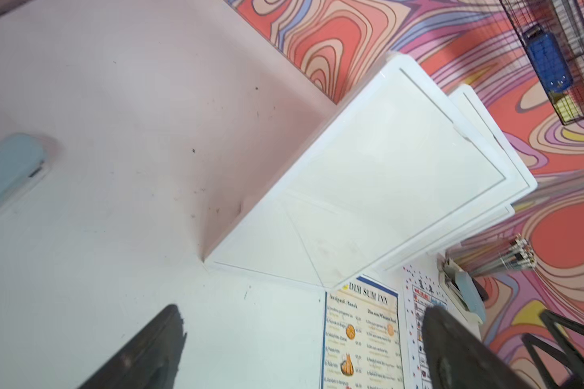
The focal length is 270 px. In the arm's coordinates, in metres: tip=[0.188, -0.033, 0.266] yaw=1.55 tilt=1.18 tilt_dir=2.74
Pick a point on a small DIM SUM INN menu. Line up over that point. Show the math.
Small DIM SUM INN menu: pixel (363, 384)
Spot straight below the gripper: (120, 338)
Error right in the picture ≈ 0.353 m
Error up in the picture ≈ -0.052 m
Picture right, in the arm's axes = (cos(yaw), sin(yaw)) = (cos(1.55), sin(1.55)) = (0.021, 1.000)
Picture up, in the arm's axes = (-sin(yaw), cos(yaw)) = (-1.000, 0.021)
Move = error right × picture right + error up × picture up = 0.353 × (0.021, 1.000) + (-0.052) × (-1.000, 0.021) = (0.059, 0.352) m
Target = tip + move = (0.188, -0.033) + (0.059, 0.352) = (0.247, 0.319) m
Distance to move = √(0.059² + 0.352²) = 0.357 m
Lined up before moving (within 0.02 m)? 0.357 ≥ 0.02, so no
